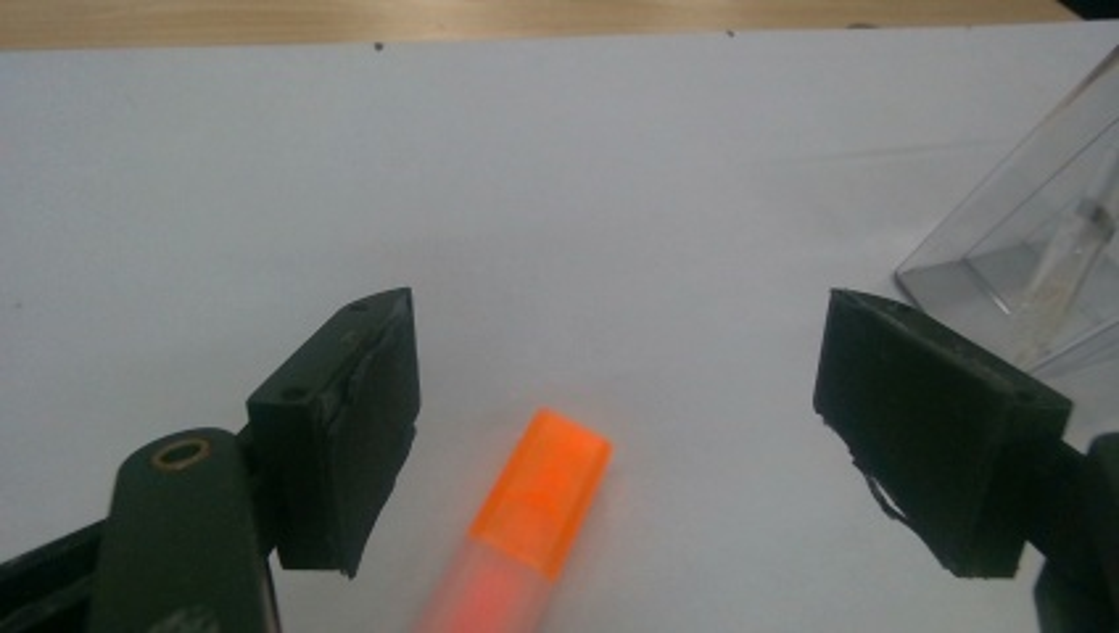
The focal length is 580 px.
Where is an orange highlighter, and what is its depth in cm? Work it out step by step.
Position in the image: (502, 573)
Edge pixels: (477, 517), (563, 562)
Size in pixels = √((563 - 477)² + (562 - 517)²) = 97 px
True size ≈ 2.4 cm
Depth = focal length × true size / size in pixels = 580 × 2.4 / 97 = 14.4 cm
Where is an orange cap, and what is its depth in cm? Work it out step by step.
Position in the image: (534, 510)
Edge pixels: (512, 556), (580, 427)
Size in pixels = √((580 - 512)² + (556 - 427)²) = 146 px
True size ≈ 3.7 cm
Depth = focal length × true size / size in pixels = 580 × 3.7 / 146 = 14.7 cm
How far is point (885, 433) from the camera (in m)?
0.082
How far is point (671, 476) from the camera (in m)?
0.171
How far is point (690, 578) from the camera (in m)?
0.154
